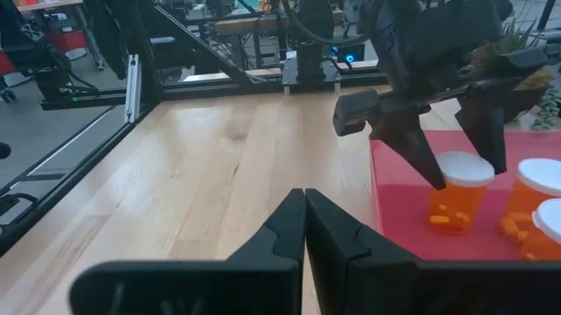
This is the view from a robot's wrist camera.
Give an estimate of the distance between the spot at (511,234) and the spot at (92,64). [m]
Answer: They're about 4.544 meters apart.
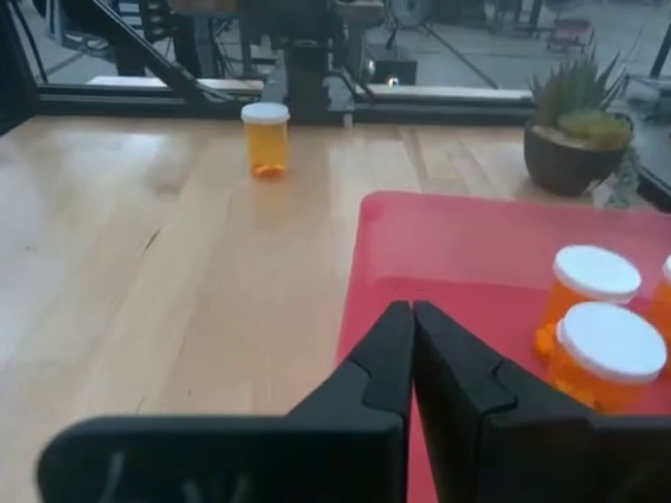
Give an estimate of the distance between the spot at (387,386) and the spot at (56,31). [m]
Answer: They're about 0.655 meters apart.
